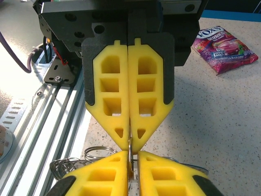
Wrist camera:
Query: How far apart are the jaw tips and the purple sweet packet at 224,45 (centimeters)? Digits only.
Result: 42.6
